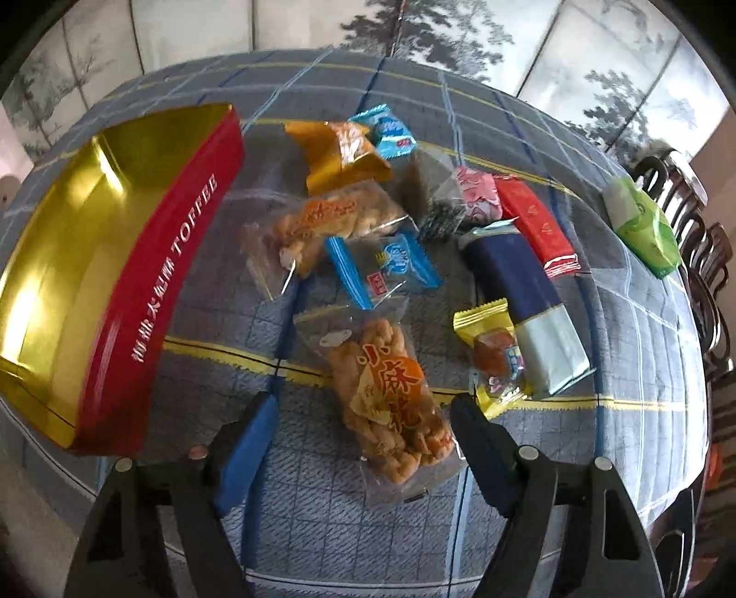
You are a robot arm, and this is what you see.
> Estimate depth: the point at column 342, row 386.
4.7 inches
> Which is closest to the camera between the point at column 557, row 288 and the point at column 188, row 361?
the point at column 188, row 361
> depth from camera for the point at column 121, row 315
3.6 inches
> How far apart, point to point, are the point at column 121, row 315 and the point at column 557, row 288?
10.7 inches
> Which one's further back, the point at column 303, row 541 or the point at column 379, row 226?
the point at column 379, row 226
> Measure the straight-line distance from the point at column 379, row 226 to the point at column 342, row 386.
3.5 inches
